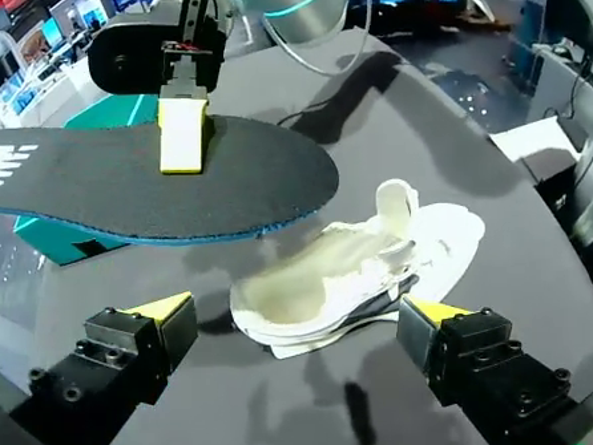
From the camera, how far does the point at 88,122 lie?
0.56 meters

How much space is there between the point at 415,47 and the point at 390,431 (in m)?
2.88

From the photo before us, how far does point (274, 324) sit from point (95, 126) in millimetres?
705

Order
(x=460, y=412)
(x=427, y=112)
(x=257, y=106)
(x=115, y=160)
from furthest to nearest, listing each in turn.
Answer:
(x=257, y=106), (x=427, y=112), (x=460, y=412), (x=115, y=160)

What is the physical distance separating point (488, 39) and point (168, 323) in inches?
144.76

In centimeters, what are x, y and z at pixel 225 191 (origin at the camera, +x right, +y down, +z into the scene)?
(-3.5, -1.5, 13.4)

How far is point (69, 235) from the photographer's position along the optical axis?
37.9cm

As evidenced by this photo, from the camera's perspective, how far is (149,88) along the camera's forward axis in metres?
0.18

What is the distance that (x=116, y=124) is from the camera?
59.6 cm

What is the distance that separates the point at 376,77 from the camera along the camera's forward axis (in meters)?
0.57

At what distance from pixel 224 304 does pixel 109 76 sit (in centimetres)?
29.4

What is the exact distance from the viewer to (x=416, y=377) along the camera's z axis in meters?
0.26

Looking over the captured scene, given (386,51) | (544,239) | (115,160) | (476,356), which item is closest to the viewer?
(476,356)

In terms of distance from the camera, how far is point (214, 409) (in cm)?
27.5

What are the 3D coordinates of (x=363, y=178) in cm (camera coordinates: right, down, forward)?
(10.2, -6.6, 41.7)

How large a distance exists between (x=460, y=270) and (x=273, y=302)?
0.672 ft

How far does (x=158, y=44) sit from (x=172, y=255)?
0.32 m

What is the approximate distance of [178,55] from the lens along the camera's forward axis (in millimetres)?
147

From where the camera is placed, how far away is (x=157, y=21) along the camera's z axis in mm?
145

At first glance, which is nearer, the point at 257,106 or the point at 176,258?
the point at 176,258

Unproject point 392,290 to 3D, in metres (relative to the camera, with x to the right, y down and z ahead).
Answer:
(0.090, 0.066, 0.252)

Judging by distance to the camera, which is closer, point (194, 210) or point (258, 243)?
point (194, 210)

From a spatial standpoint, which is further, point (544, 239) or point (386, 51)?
point (386, 51)
